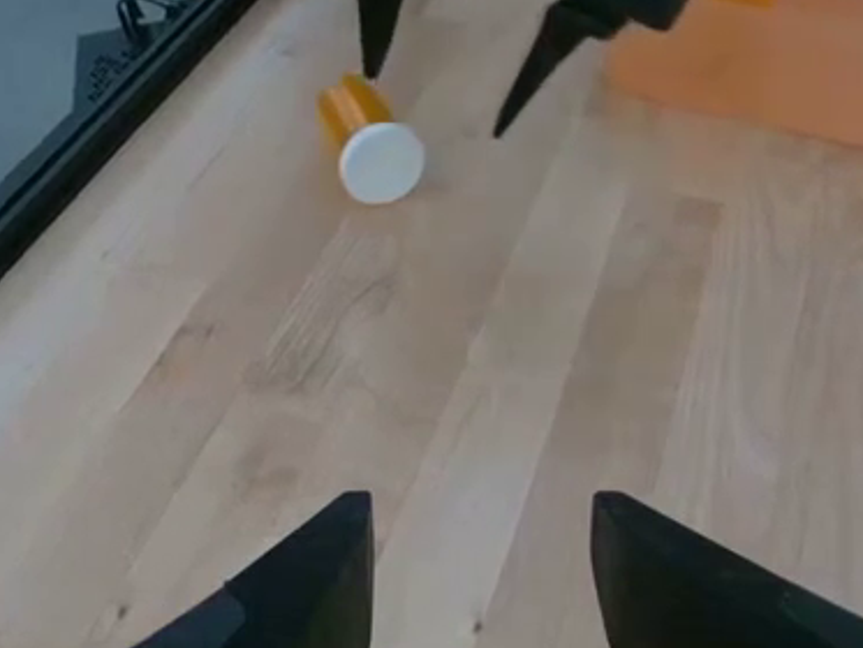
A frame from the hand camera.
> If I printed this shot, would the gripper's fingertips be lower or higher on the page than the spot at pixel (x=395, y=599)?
Higher
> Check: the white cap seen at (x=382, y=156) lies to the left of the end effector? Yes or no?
Yes
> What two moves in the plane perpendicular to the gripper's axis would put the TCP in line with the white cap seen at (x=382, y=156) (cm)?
3.0 cm left, 4.0 cm up
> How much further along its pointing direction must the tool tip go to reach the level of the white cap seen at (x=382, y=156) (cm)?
31.4 cm
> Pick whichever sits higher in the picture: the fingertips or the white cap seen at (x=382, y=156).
The white cap seen at (x=382, y=156)
